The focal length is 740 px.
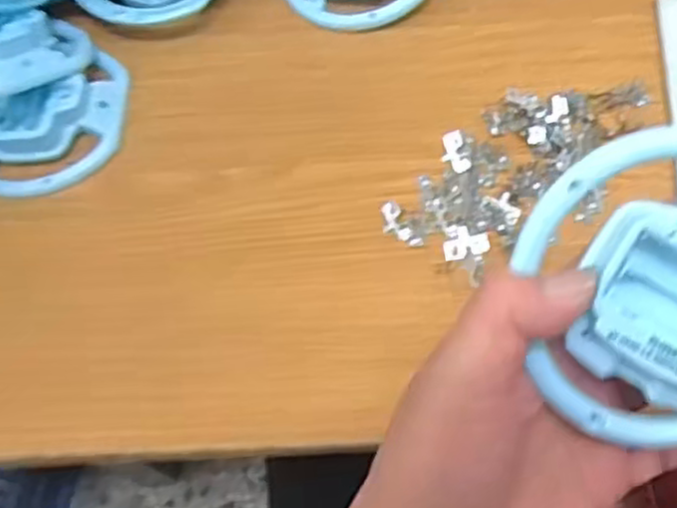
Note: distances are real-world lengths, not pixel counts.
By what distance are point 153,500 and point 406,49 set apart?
2.875 feet

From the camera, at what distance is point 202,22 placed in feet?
1.534

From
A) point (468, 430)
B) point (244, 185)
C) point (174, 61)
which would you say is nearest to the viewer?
point (468, 430)

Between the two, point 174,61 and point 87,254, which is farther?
point 174,61

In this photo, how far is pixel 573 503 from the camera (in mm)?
247

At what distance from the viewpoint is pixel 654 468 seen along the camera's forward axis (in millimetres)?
258

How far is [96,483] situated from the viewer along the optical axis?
116.5 centimetres

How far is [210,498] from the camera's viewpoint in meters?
1.103

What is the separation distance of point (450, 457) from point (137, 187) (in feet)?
0.844

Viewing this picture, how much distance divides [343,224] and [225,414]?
0.112m

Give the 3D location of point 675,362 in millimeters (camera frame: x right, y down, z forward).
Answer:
(103, 33, 211)

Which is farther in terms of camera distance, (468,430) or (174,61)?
(174,61)

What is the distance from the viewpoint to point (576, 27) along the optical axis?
43.6 centimetres

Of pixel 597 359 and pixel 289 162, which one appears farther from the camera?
pixel 289 162

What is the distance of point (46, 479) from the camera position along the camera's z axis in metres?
1.102

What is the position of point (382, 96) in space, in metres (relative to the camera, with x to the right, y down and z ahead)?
(0.027, -0.090, 0.427)

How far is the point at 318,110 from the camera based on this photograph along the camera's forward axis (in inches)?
16.75

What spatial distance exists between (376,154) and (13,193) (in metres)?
0.194

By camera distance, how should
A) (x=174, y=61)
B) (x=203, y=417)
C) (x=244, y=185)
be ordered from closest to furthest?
(x=203, y=417) < (x=244, y=185) < (x=174, y=61)

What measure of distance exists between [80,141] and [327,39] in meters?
0.151

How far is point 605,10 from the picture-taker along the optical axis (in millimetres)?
441

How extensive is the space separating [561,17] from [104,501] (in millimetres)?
996

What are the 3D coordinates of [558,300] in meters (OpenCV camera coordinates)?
(0.064, 0.013, 0.204)
